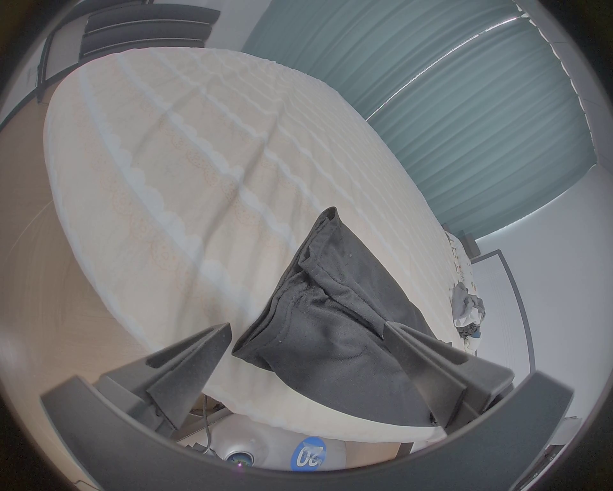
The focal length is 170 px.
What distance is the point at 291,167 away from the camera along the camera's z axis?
213mm

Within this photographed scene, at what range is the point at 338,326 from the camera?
0.148 metres

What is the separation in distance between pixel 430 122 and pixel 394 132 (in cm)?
35.4

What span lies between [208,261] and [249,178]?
98mm

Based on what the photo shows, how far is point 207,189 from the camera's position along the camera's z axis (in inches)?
5.06

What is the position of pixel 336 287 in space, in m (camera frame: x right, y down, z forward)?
(0.030, 0.040, 0.157)

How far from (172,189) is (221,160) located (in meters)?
0.060

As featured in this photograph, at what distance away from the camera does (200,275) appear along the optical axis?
0.341 ft

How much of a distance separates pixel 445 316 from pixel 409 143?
149.7 centimetres

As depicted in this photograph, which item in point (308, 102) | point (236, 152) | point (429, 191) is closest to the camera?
point (236, 152)

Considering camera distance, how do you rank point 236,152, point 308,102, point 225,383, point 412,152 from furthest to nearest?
point 412,152, point 308,102, point 236,152, point 225,383

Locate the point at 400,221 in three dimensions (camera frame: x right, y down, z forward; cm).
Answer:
(26.0, -6.8, 41.8)

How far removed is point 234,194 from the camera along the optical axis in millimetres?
143

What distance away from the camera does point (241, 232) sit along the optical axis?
0.447ft

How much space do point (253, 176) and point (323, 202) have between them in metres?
0.101

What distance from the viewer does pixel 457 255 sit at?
3.467ft

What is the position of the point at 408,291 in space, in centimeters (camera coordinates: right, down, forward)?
(20.6, 9.1, 29.7)

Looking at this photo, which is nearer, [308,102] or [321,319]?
[321,319]

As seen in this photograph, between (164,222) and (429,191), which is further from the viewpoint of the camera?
(429,191)

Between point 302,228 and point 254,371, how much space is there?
0.472ft

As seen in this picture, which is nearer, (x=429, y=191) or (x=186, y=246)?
(x=186, y=246)

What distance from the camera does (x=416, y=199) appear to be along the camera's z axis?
76.2 centimetres

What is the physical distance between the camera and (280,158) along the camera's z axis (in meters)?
0.206
